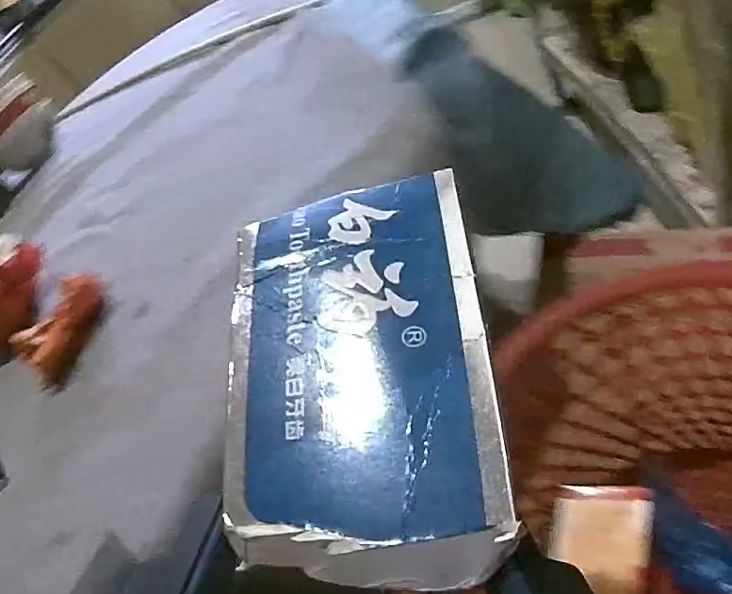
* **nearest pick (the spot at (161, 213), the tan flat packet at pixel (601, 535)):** tan flat packet at pixel (601, 535)
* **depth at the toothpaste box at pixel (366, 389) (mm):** 107
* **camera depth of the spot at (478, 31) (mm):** 1534
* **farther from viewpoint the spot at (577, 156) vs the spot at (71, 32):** spot at (71, 32)
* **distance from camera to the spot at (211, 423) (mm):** 231
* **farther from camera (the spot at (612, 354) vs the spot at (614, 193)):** spot at (614, 193)
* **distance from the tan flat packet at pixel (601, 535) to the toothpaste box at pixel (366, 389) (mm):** 209
